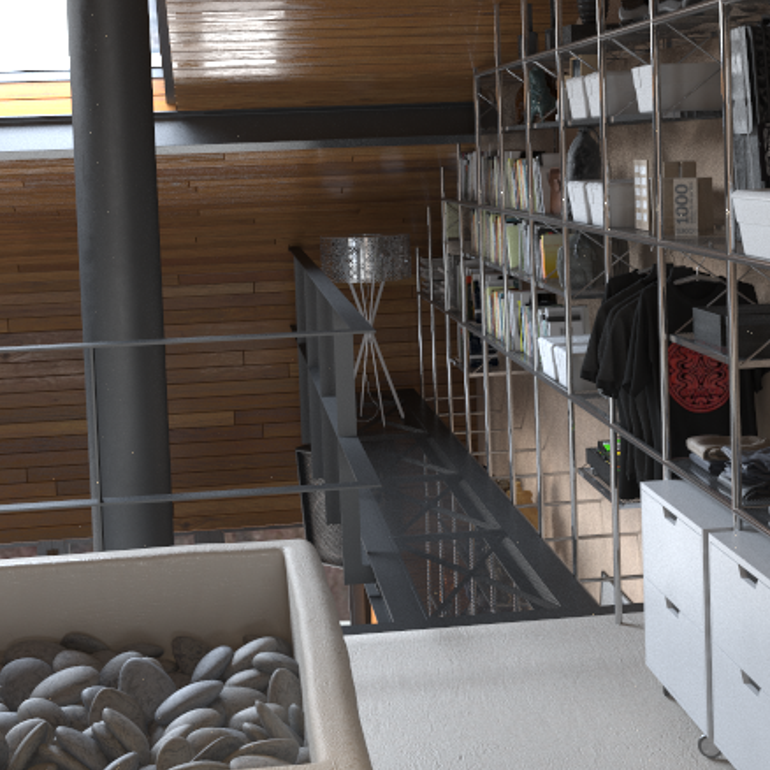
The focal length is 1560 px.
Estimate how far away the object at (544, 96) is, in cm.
589.1
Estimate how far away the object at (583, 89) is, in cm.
532.4
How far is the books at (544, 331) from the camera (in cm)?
618.4
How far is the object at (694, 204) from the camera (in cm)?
422.1
